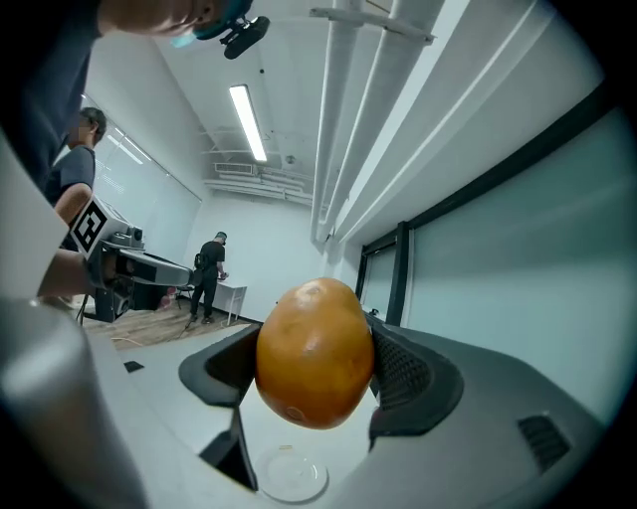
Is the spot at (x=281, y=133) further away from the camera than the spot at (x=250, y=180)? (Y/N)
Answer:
N
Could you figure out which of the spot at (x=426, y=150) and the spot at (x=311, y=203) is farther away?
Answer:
spot at (x=311, y=203)
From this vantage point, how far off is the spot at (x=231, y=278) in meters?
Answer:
3.0
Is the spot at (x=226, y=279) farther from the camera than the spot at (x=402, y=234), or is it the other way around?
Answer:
spot at (x=226, y=279)
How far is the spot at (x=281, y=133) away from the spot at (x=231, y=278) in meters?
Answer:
3.0
